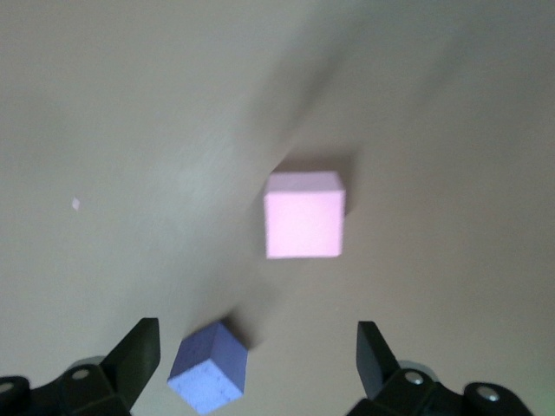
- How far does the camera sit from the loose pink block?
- 0.281 m
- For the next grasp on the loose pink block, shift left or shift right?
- right
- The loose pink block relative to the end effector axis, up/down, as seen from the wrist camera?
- 0.049 m up
